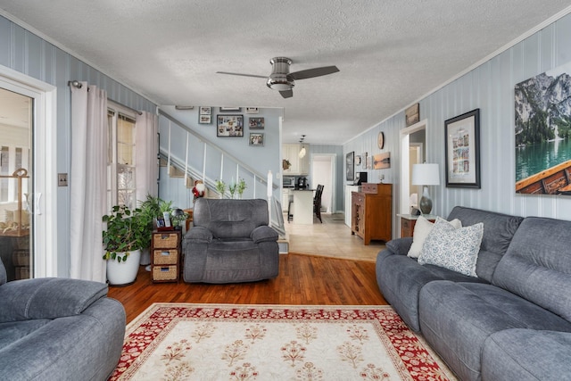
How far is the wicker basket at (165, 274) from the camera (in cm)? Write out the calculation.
Endpoints: (151, 274), (178, 273)
Real size ≈ 31.0 cm
Size in pixels = √((178 - 151)² + (274 - 273)²) = 27 px
Focal length ≈ 310 px
Depth = focal length × real size / size in pixels = 310 × 31.0 / 27 = 355.9 cm
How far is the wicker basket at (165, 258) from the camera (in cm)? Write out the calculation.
Endpoints: (152, 257), (179, 257)
Real size ≈ 30.3 cm
Size in pixels = 179 - 152 = 27 px
Depth = focal length × real size / size in pixels = 310 × 30.3 / 27 = 347.9 cm
